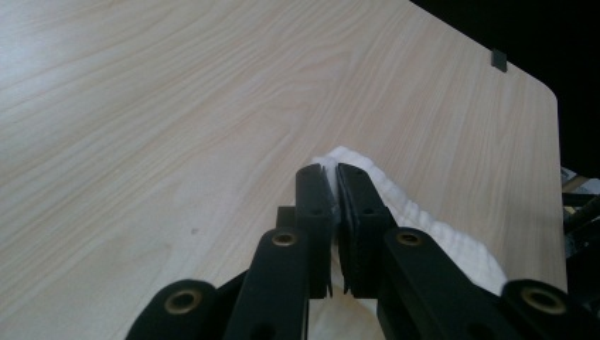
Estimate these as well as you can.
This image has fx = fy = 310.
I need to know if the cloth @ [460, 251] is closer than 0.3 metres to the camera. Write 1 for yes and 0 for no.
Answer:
1
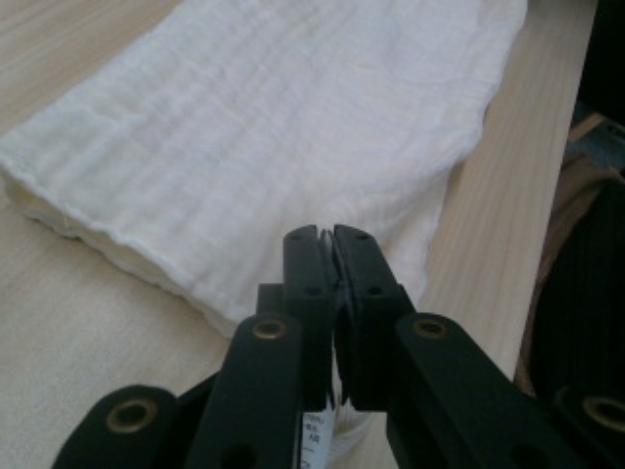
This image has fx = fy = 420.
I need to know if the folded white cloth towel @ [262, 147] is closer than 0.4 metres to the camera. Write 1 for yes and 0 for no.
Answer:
1
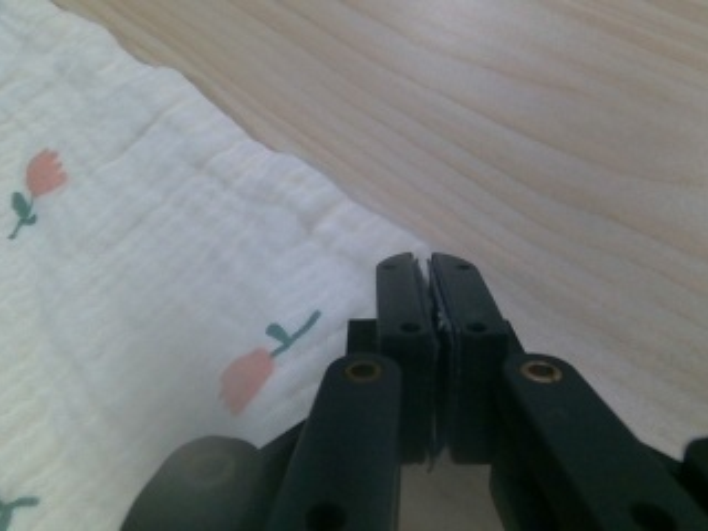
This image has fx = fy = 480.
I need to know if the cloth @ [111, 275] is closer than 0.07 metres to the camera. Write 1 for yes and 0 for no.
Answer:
0
